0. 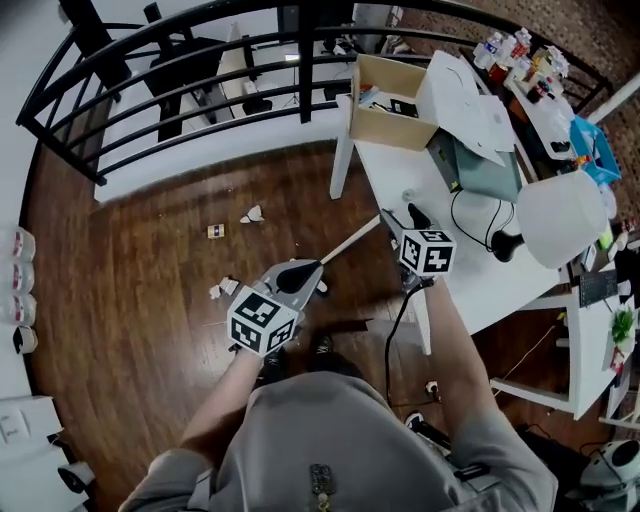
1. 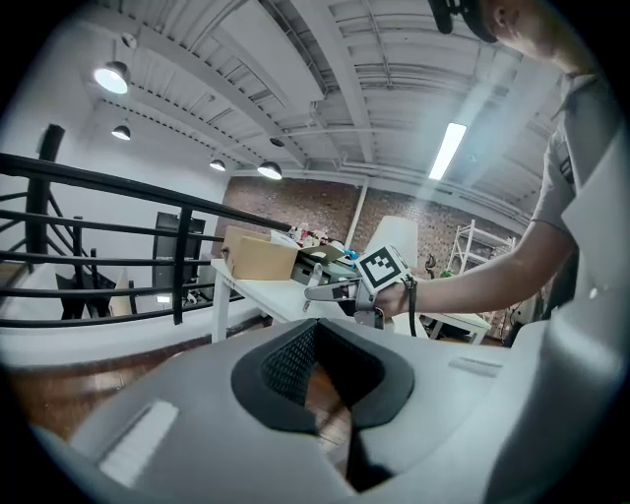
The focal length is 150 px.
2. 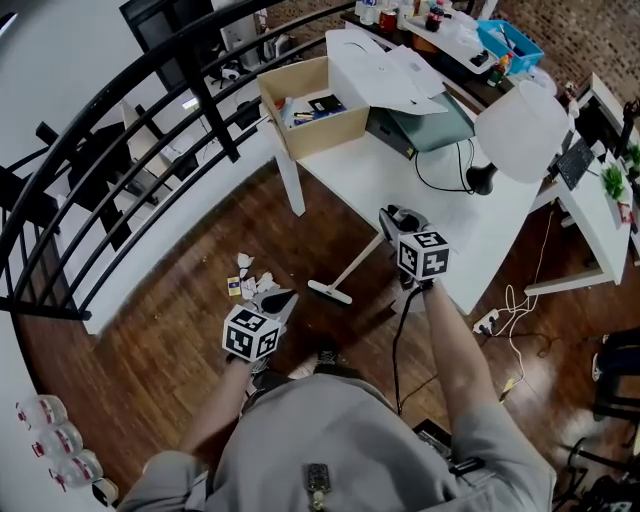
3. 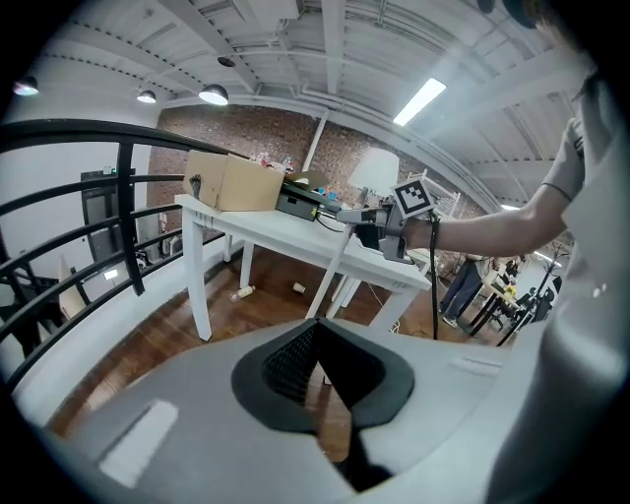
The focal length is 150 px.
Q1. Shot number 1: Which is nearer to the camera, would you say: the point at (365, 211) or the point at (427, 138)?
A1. point at (427, 138)

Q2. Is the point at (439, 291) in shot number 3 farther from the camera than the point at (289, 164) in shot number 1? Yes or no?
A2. no

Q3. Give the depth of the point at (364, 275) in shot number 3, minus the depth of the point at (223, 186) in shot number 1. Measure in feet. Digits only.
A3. -16.8

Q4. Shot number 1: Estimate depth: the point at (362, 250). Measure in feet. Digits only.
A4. 10.6

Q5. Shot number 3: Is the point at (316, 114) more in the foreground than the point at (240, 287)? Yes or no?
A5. no

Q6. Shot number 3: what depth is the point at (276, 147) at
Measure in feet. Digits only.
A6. 9.6

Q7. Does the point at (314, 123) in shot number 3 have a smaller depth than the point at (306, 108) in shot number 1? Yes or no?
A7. no

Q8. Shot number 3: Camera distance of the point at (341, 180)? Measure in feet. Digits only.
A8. 10.0

